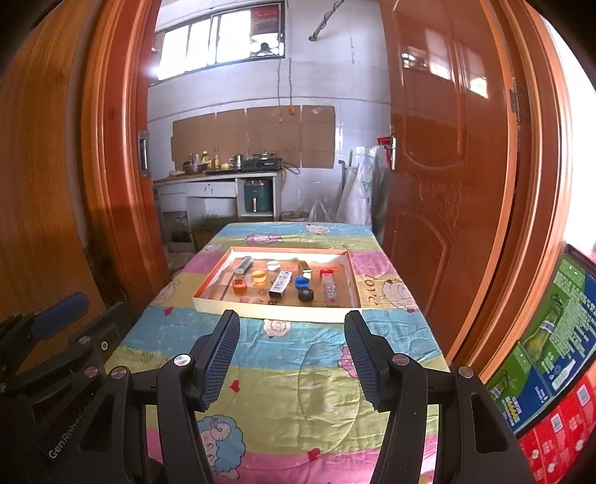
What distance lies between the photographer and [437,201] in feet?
2.257

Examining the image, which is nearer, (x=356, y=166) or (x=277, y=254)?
(x=277, y=254)

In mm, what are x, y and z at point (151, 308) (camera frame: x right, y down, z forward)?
(-289, 108, 393)

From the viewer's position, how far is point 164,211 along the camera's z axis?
1.982m

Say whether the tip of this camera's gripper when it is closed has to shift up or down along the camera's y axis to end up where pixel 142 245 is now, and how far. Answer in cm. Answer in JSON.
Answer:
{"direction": "up", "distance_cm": 5.6}

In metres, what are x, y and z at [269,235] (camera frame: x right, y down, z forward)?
(-0.079, -0.062, 0.749)

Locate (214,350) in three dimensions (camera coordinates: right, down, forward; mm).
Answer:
(-33, 40, 86)

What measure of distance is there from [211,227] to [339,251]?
1830mm

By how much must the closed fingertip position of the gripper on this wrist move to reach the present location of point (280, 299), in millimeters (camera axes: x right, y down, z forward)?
(-27, 48, 304)

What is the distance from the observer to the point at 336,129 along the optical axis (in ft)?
6.655

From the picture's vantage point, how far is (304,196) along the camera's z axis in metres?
2.302

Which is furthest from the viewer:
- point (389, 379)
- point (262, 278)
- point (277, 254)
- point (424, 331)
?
point (277, 254)

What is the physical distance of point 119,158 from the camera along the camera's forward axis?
302mm

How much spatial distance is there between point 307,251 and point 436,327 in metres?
0.565

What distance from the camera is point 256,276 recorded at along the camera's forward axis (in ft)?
1.611

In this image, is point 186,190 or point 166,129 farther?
point 166,129

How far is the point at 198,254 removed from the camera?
0.621 metres

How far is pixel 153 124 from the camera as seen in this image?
2.049m

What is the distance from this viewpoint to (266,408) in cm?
23.2

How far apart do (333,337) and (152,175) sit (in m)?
2.873

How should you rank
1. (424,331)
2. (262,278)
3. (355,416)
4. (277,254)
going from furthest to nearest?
(277,254), (262,278), (424,331), (355,416)

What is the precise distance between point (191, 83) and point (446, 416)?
9.595 feet

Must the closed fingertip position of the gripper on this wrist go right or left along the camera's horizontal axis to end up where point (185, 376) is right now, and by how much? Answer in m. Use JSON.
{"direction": "left", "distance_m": 0.041}

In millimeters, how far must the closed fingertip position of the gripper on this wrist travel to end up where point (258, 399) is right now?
190

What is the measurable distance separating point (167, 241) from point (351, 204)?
6.078ft

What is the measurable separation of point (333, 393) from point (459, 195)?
65.2cm
